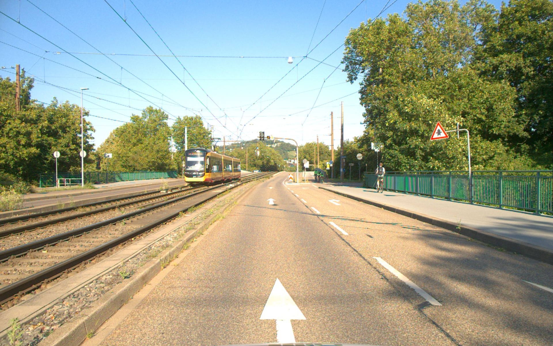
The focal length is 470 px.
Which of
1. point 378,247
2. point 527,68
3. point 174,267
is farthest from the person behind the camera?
point 527,68

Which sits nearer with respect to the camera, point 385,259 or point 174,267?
point 174,267

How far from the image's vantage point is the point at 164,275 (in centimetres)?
680

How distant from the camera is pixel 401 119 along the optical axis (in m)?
33.0

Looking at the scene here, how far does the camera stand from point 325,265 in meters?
7.67

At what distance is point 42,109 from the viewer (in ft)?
149

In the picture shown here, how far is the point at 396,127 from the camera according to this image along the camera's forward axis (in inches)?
1290

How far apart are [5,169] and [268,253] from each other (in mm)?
39296

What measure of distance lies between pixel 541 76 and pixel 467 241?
119ft

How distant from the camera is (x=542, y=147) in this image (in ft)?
128

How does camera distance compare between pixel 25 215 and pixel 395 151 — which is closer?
pixel 25 215

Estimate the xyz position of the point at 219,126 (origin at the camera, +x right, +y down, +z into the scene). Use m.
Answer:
(-5.91, -4.03, 44.66)

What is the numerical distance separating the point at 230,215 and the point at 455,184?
11027 mm

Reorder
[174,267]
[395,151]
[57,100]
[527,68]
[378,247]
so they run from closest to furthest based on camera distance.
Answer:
[174,267], [378,247], [395,151], [527,68], [57,100]

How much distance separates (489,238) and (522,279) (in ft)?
13.0

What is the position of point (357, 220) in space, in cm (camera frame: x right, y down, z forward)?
(244, 152, 1493)

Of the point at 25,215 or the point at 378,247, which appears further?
the point at 25,215

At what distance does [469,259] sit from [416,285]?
258 cm

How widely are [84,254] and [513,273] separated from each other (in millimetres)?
7496

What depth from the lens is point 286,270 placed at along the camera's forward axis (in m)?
7.26

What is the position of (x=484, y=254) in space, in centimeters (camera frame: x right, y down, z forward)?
(387, 153, 884)

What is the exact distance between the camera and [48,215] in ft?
53.6

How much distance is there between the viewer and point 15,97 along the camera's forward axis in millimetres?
44953
